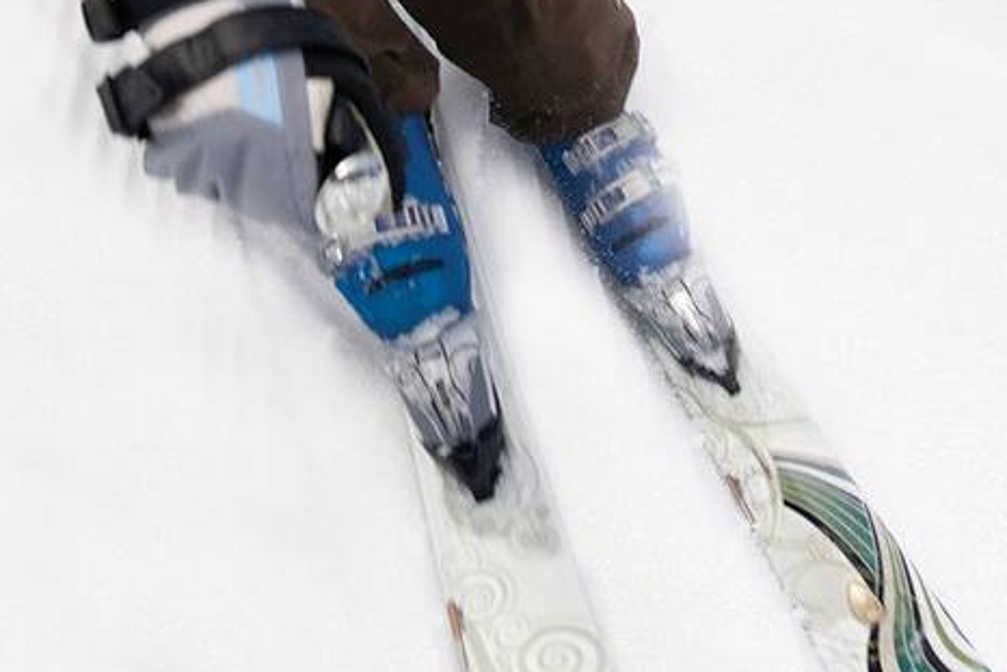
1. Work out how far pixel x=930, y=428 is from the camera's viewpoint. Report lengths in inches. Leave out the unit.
51.9
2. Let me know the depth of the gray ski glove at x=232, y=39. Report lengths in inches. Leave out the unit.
37.4
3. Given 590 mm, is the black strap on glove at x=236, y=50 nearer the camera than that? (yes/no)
No
